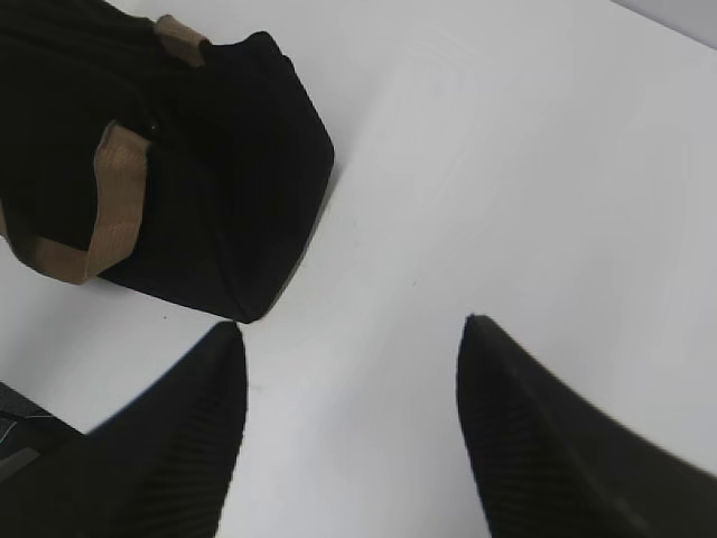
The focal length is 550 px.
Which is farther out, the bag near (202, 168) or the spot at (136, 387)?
The spot at (136, 387).

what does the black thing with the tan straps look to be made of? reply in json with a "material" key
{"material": "fabric"}

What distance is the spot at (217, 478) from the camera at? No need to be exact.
97 mm.

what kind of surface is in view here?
a smooth white tabletop

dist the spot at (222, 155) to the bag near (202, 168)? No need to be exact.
16 mm.

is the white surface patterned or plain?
plain, no pattern

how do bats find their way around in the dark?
many bats make high-pitched calls and listen for the echoes.

